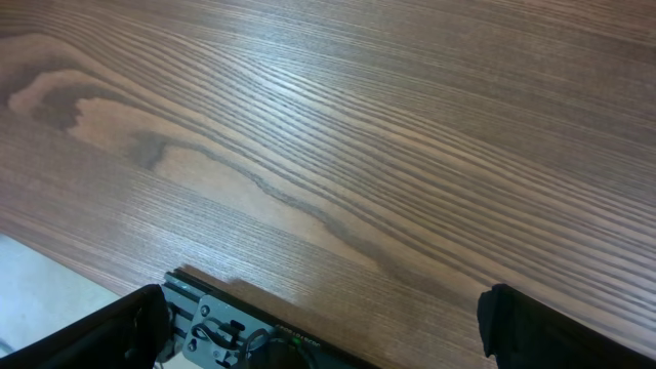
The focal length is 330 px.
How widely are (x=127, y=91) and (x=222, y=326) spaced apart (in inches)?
10.99

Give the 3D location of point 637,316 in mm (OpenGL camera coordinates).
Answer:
(257, -109, -275)

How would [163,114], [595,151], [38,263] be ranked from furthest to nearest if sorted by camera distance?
[38,263], [163,114], [595,151]

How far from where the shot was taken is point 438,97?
1.021 feet

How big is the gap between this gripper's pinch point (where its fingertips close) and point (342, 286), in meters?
0.236

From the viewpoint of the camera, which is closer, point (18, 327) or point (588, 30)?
point (588, 30)

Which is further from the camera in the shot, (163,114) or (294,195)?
(163,114)

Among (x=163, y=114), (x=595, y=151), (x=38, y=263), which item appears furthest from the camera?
(x=38, y=263)

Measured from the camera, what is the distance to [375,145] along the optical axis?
32.1 cm

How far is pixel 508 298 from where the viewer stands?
0.279 feet

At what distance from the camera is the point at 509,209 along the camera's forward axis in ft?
0.973

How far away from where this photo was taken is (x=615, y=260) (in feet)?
0.916

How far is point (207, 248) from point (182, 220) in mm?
41

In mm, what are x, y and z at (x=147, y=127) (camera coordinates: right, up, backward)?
(-203, 64, -369)

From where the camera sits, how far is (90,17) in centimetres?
38.9

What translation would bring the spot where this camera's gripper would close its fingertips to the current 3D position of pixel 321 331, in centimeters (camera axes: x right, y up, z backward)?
(-0.7, -10.9, -22.9)

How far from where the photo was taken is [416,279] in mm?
310

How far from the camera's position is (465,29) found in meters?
0.309

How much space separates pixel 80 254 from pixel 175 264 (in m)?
0.124

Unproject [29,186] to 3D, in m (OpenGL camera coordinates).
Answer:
(-0.361, -0.001, -0.396)

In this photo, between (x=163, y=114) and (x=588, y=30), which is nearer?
(x=588, y=30)

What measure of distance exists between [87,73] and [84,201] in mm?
150

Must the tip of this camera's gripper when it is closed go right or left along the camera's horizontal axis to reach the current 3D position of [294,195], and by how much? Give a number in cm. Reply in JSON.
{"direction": "left", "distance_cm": 3.4}

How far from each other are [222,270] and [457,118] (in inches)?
10.90

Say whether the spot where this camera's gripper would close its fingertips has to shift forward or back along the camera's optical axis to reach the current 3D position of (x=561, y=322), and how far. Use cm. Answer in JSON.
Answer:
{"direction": "back", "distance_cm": 2.6}

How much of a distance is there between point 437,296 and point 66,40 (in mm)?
506

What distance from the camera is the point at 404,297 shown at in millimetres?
311
